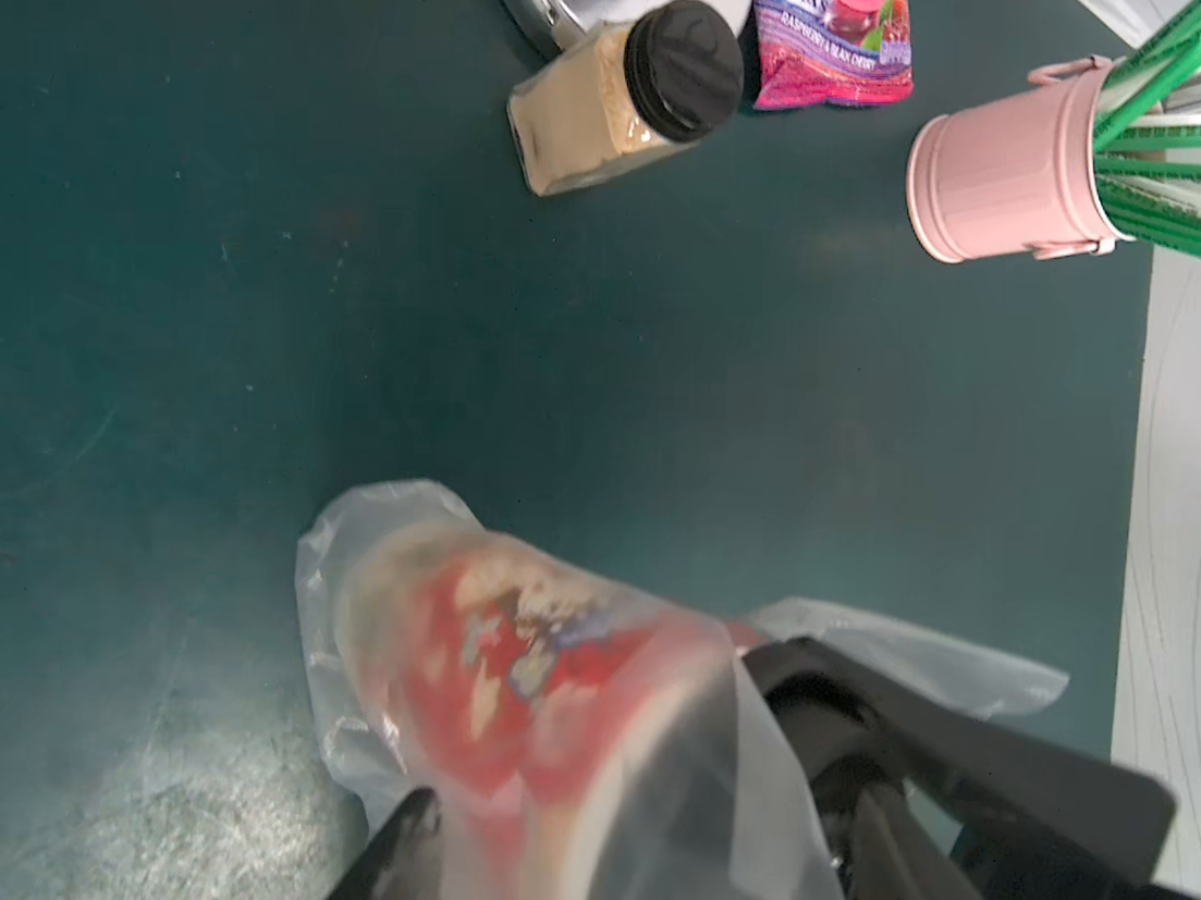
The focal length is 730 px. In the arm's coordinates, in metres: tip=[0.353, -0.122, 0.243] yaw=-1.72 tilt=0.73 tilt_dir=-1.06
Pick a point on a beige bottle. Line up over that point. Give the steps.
Beige bottle: pixel (647, 84)
Going straight down, the gripper lands at: (307, 549)
Offset right in the image ≈ 0.088 m
Offset up in the image ≈ 0.149 m
Image right, in the arm's axes = (cos(yaw), sin(yaw)) = (cos(-1.72), sin(-1.72)) = (-0.149, -0.989)
Image up, in the arm's axes = (-sin(yaw), cos(yaw)) = (0.989, -0.149)
Move = offset right × image right + offset up × image up = 0.088 × (-0.149, -0.989) + 0.149 × (0.989, -0.149) = (0.134, -0.109) m
New position = tip + move = (0.353, -0.122) + (0.134, -0.109) = (0.487, -0.231) m
Distance to move = √(0.134² + (-0.109)²) = 0.173 m
Already lined up (within 0.02 m)? 0.173 ≥ 0.02, so no
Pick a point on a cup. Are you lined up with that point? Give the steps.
Cup: pixel (1002, 193)
Going straight down, the gripper lands at: (307, 549)
Offset right in the image ≈ 0.361 m
Offset up in the image ≈ 0.161 m
Image right, in the arm's axes = (cos(yaw), sin(yaw)) = (cos(-1.72), sin(-1.72)) = (-0.149, -0.989)
Image up, in the arm's axes = (-sin(yaw), cos(yaw)) = (0.989, -0.149)
Move = offset right × image right + offset up × image up = 0.361 × (-0.149, -0.989) + 0.161 × (0.989, -0.149) = (0.105, -0.381) m
New position = tip + move = (0.353, -0.122) + (0.105, -0.381) = (0.458, -0.503) m
Distance to move = √(0.105² + (-0.381)²) = 0.395 m
Lined up (within 0.02 m)? 0.395 ≥ 0.02, so no
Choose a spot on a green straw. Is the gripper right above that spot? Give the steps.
Green straw: pixel (1140, 216)
Going straight down, the gripper lands at: (307, 549)
Offset right in the image ≈ 0.388 m
Offset up in the image ≈ 0.141 m
Image right, in the arm's axes = (cos(yaw), sin(yaw)) = (cos(-1.72), sin(-1.72)) = (-0.149, -0.989)
Image up, in the arm's axes = (-sin(yaw), cos(yaw)) = (0.989, -0.149)
Move = offset right × image right + offset up × image up = 0.388 × (-0.149, -0.989) + 0.141 × (0.989, -0.149) = (0.082, -0.405) m
New position = tip + move = (0.353, -0.122) + (0.082, -0.405) = (0.435, -0.527) m
Distance to move = √(0.082² + (-0.405)²) = 0.413 m
Lined up (within 0.02 m)? 0.413 ≥ 0.02, so no
